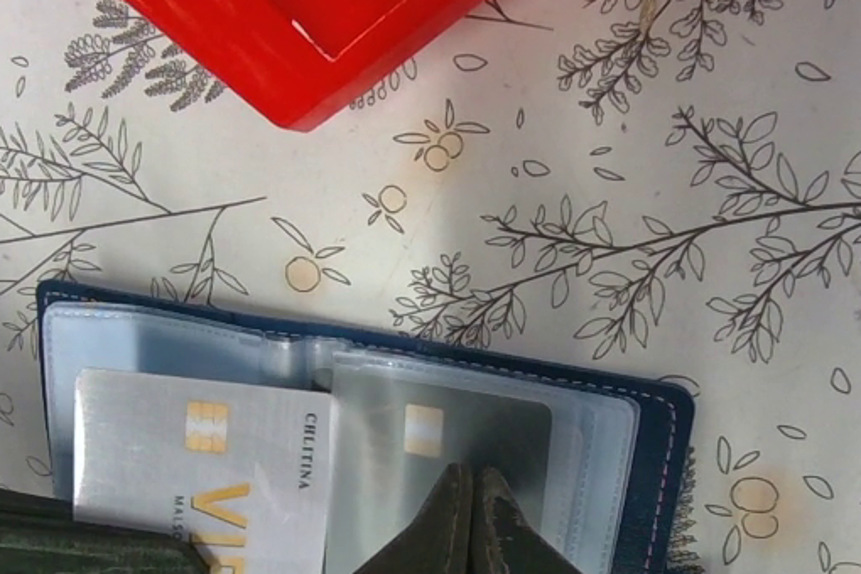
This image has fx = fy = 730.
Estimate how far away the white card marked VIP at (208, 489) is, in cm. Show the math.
True span ≈ 5.4 cm
Endpoints: (75, 476), (330, 502)
Span in pixels = √((330 - 75)² + (502 - 476)²) = 256 px
Depth = focal length · true span / span in pixels = 730 · 5.4 / 256 = 15.4 cm
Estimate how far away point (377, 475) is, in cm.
16.3
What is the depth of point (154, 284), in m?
0.18
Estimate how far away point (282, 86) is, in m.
0.12
